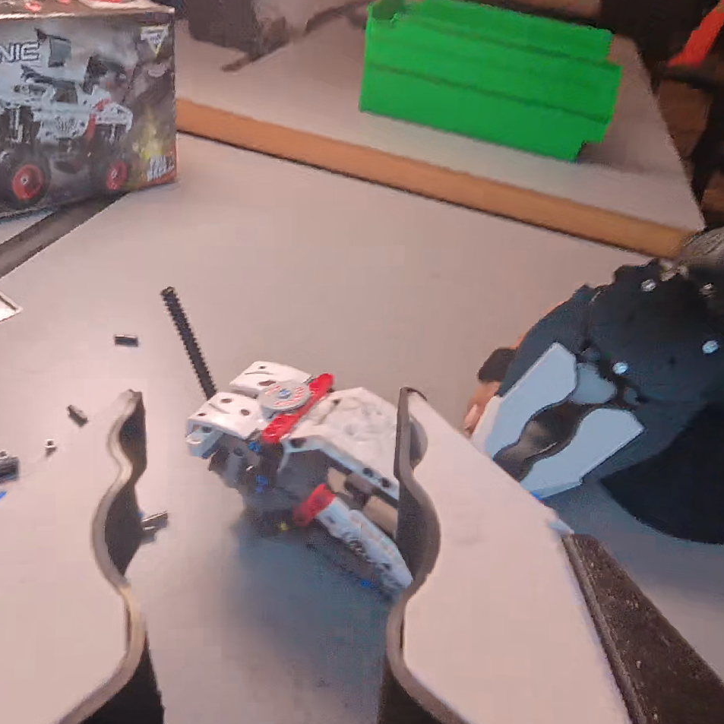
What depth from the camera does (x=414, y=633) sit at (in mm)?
74

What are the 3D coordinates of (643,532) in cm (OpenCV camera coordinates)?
(16.1, 10.5, 37.1)

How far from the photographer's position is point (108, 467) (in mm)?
100

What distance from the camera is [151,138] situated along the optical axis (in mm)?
594

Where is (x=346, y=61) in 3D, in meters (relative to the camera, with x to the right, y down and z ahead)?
(-0.036, -0.435, 1.019)

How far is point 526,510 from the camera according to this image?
3.95 inches

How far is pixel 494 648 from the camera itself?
0.240 feet

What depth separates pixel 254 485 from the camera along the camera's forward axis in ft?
0.900

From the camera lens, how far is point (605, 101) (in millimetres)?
761

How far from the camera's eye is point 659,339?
342 mm

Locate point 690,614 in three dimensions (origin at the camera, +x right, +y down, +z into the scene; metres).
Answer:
(0.169, 0.136, 0.327)

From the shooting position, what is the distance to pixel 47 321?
0.414m
